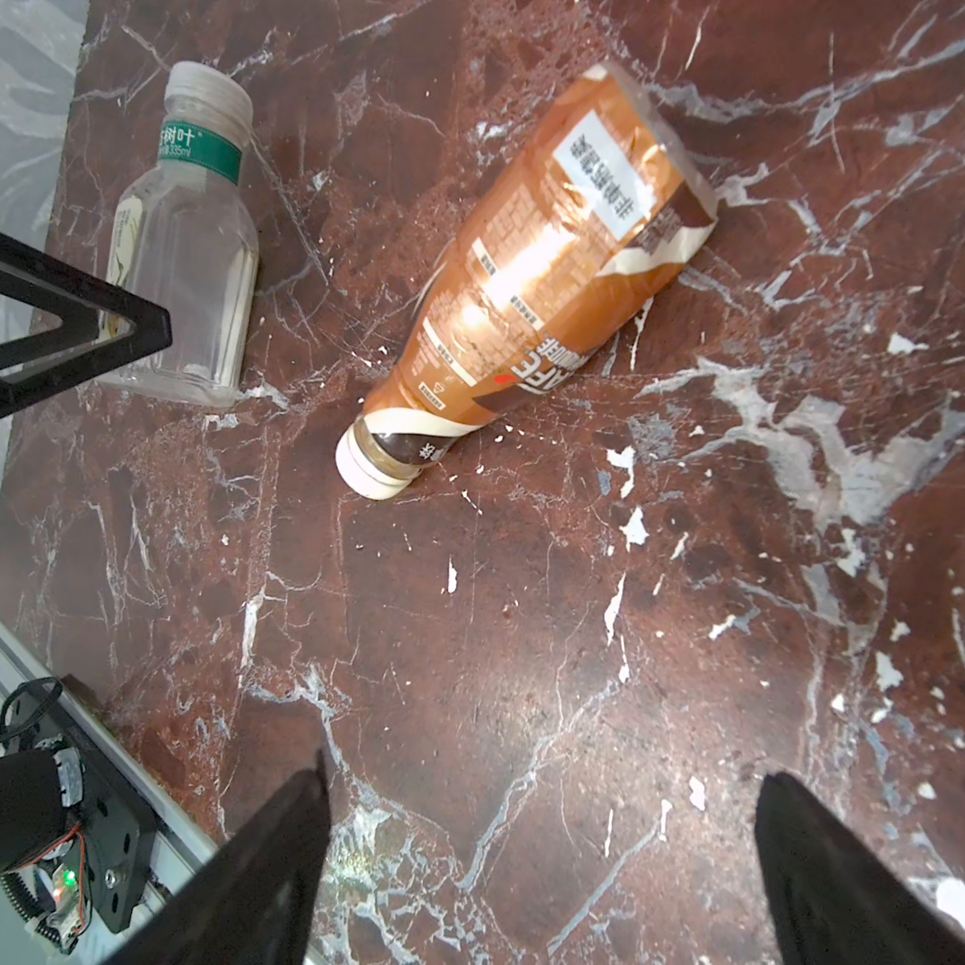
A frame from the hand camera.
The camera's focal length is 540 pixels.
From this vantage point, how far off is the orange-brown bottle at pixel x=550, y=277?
about 15.3 cm
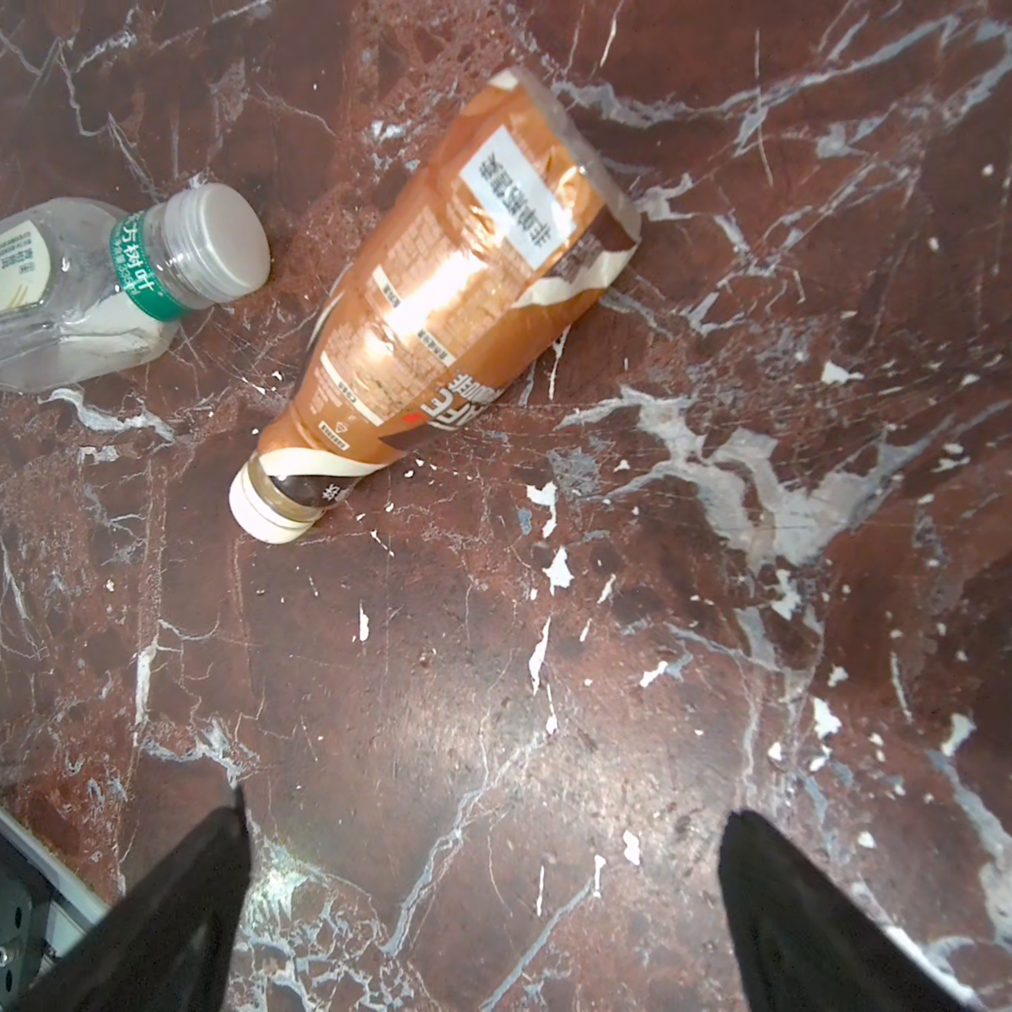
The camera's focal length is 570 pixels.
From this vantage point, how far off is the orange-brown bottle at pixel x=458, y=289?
about 14.2 cm
